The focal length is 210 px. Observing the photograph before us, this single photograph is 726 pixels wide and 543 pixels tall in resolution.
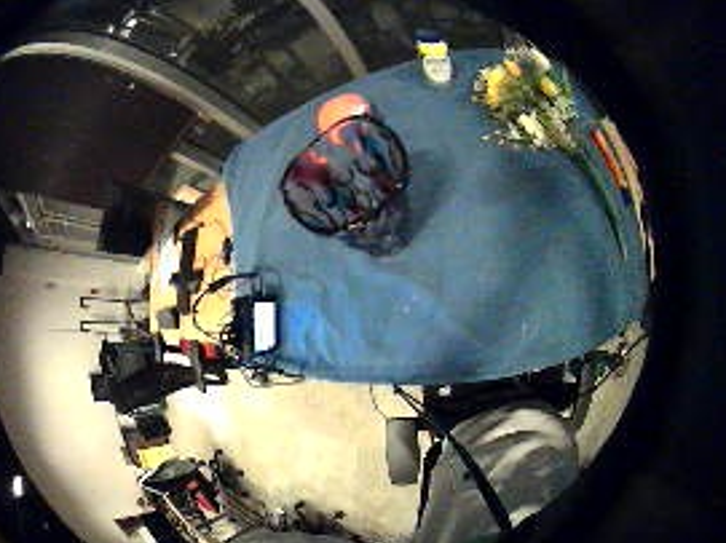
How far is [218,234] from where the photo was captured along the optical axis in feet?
2.372

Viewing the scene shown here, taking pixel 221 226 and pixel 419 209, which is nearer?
pixel 419 209

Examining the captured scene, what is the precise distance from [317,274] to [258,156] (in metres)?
0.498

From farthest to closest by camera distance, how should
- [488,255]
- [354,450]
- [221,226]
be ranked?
[354,450], [221,226], [488,255]

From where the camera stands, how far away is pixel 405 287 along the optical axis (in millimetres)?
404

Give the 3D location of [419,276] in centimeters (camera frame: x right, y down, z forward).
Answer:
(10.7, 1.0, 40.2)

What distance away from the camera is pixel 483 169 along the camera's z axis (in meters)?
0.402

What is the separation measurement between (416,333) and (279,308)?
31.5cm

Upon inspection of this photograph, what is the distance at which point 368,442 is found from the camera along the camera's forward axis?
3.989 feet

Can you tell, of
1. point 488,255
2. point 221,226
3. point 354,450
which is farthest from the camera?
point 354,450

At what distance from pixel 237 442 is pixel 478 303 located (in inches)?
97.49

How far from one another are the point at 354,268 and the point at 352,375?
22.2 cm

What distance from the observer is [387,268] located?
423mm

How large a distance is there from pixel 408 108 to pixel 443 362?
1.998ft

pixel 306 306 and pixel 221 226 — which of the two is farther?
pixel 221 226

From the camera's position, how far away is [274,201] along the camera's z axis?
543 mm

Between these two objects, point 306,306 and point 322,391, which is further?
point 322,391

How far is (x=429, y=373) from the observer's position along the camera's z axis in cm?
36.1

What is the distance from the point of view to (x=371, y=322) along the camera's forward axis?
1.345ft

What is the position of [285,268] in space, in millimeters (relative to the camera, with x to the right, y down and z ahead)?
(-189, -8, 491)

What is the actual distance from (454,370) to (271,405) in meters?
1.733

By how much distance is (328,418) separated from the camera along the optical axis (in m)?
1.324

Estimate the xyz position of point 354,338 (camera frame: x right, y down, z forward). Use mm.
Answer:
(-13, 134, 411)
